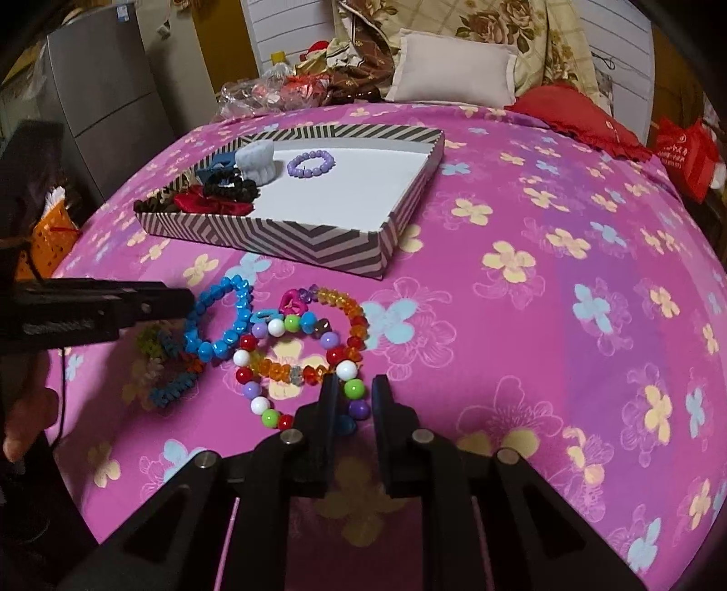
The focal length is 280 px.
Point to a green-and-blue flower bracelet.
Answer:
(168,391)

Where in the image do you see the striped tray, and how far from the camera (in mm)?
(296, 241), 176 mm

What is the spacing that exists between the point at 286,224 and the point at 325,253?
1.24 inches

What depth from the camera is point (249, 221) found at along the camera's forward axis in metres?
0.179

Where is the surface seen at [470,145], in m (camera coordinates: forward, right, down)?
(0.315, 0.170, -0.234)

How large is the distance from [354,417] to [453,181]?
9.57 inches

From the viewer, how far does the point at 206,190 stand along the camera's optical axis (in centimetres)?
25.1

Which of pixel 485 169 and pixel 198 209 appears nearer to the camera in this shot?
pixel 198 209

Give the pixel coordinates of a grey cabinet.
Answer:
(100,82)

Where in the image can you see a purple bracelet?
(312, 165)

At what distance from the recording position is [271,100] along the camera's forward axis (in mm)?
775

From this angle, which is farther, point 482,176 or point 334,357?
point 482,176

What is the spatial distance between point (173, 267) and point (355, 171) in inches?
8.46

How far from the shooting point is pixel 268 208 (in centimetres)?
25.8

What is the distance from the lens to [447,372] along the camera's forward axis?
0.428ft

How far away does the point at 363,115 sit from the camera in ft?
1.501

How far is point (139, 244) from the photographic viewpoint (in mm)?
283

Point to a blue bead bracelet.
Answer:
[196, 337]

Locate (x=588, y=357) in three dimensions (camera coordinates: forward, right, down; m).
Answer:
(0.117, 0.139, 0.027)

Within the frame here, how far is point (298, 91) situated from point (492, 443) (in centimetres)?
104.3

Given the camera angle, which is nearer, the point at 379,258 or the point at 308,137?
the point at 379,258

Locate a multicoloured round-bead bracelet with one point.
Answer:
[248, 359]

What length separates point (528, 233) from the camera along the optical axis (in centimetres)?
18.6
